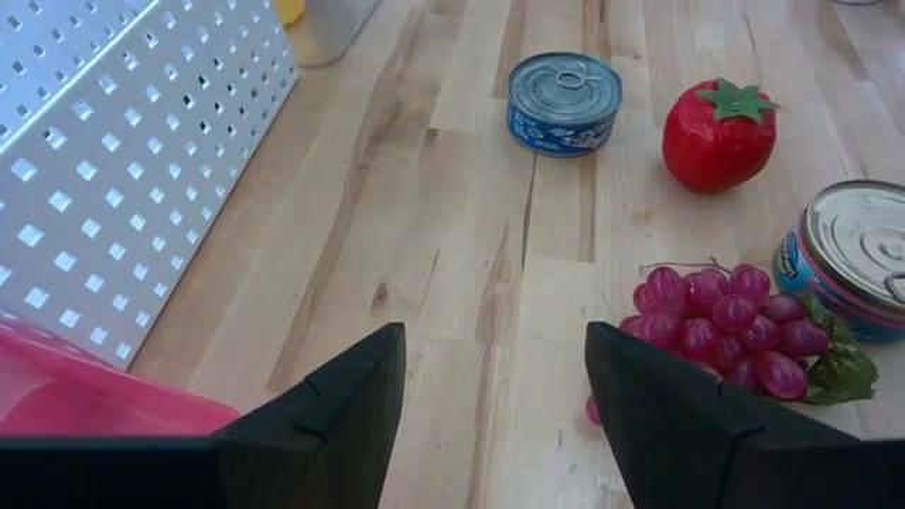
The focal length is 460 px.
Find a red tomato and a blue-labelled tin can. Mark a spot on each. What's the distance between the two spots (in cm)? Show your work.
Red tomato: at (721, 119), depth ≈ 27.1 cm
Blue-labelled tin can: at (563, 84), depth ≈ 33.1 cm
Difference in the image plane ≈ 9.2 cm
Depth difference = 33.1 - 27.1 = 6.0 cm
Total distance = sqrt(difference in the image plane^2 + depth difference^2) = sqrt(9.2^2 + 6.0^2) = 11.0 cm
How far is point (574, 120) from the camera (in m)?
0.310
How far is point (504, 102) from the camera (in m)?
0.379
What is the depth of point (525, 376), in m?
0.248
